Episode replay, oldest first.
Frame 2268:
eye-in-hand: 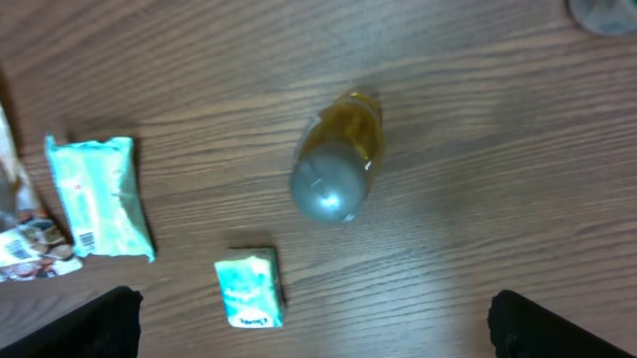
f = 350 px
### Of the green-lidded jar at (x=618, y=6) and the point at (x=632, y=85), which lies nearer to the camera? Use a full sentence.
Of the green-lidded jar at (x=618, y=6) and the point at (x=632, y=85), nearest the camera position is the green-lidded jar at (x=618, y=6).

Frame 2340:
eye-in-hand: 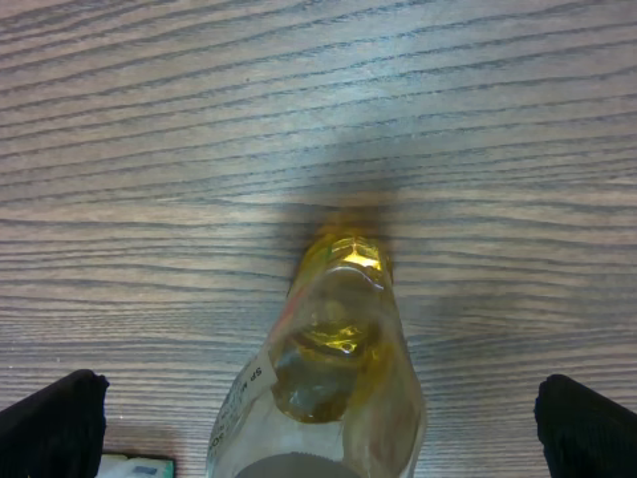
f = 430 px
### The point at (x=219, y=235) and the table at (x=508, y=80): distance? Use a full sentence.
The estimated distance from the table at (x=508, y=80) to the point at (x=219, y=235) is 15.2 centimeters.

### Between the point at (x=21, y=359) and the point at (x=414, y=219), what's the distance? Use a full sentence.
The 3D distance between the point at (x=21, y=359) and the point at (x=414, y=219) comes to 22.2 centimeters.

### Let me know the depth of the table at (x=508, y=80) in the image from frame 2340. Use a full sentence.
Along the camera's viewing axis, the table at (x=508, y=80) in the image from frame 2340 is 18.7 centimeters out.

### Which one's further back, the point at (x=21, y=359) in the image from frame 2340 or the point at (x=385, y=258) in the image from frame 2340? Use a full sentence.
For the point at (x=21, y=359) in the image from frame 2340 versus the point at (x=385, y=258) in the image from frame 2340, the deeper object is the point at (x=21, y=359) in the image from frame 2340.

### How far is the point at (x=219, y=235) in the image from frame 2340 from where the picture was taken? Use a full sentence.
The depth of the point at (x=219, y=235) in the image from frame 2340 is 21.3 centimeters.

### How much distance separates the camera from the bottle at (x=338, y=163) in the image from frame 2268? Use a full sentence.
The camera sees the bottle at (x=338, y=163) in the image from frame 2268 at a depth of 13.5 centimeters.

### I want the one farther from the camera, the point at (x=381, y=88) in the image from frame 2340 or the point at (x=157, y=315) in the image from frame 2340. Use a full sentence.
Seen from the camera, of the point at (x=381, y=88) in the image from frame 2340 and the point at (x=157, y=315) in the image from frame 2340 the further one is the point at (x=157, y=315) in the image from frame 2340.

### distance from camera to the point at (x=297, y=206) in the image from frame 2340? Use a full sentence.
The distance between the camera and the point at (x=297, y=206) in the image from frame 2340 comes out to 20.7 centimeters.

